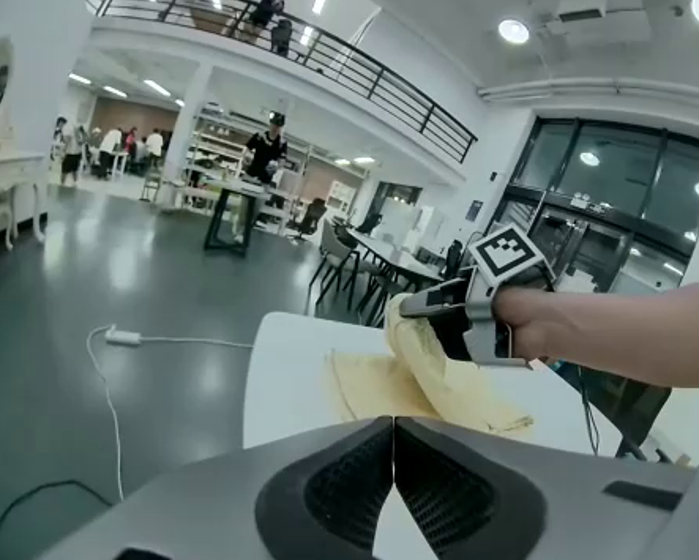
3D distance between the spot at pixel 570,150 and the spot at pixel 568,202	124.6 cm
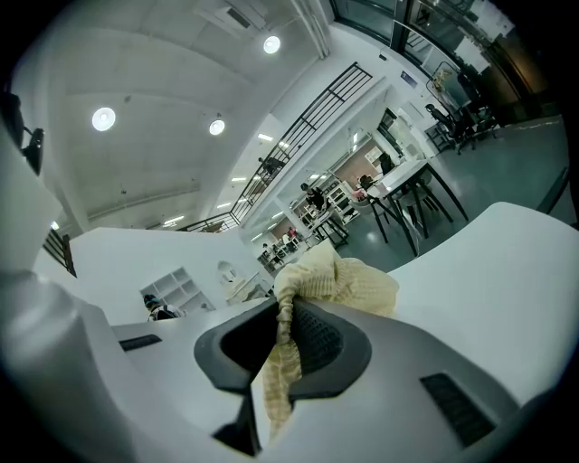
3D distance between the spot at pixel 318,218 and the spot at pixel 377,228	130.8 cm
